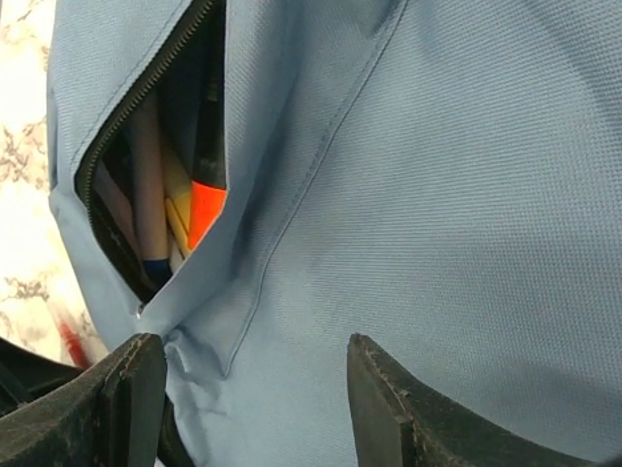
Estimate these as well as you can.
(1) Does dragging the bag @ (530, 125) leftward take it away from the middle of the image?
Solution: no
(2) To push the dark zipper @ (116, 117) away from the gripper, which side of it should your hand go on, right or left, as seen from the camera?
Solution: right
